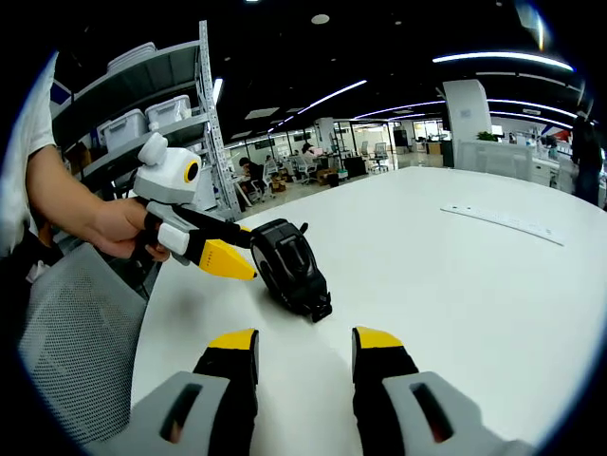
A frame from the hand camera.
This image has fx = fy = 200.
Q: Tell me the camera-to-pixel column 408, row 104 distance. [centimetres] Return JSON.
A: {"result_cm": 429.6}
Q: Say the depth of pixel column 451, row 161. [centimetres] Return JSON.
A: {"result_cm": 384.4}
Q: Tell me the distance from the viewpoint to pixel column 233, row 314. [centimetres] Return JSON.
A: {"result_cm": 20.9}
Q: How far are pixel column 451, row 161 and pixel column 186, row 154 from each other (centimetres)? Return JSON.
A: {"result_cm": 555.5}
